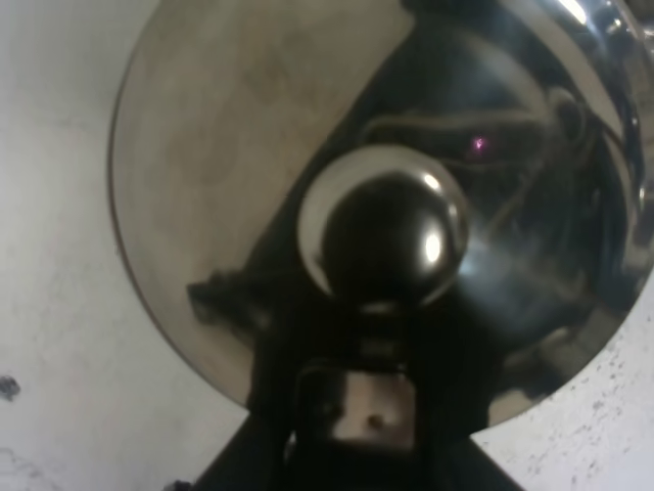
Measured from the camera, the spot at [87, 196] is 201 mm away.
The depth of the spot at [101, 145] is 196 mm.
Taking depth into account, the spot at [138, 411] and the spot at [87, 196] are 74 mm apart.
The direct distance between the spot at [101, 145] and the spot at [89, 60] works out to 26 mm.
